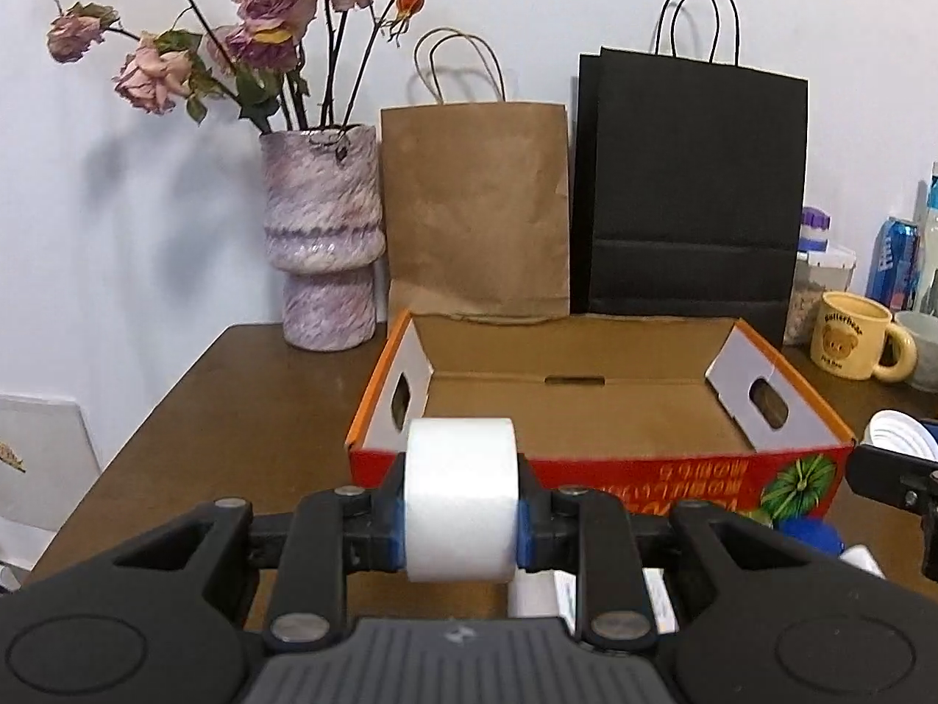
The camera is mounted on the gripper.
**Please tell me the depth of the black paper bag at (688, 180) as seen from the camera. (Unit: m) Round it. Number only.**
0.53

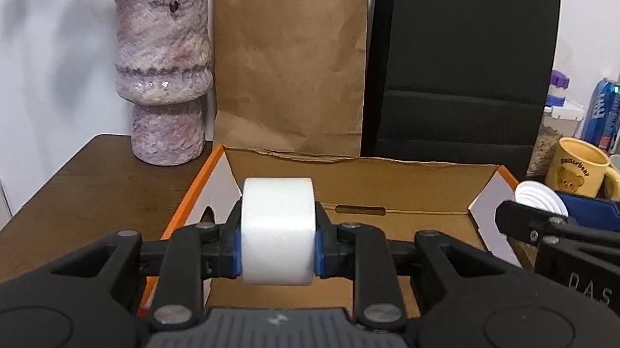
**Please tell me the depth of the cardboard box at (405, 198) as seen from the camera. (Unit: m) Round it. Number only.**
0.39

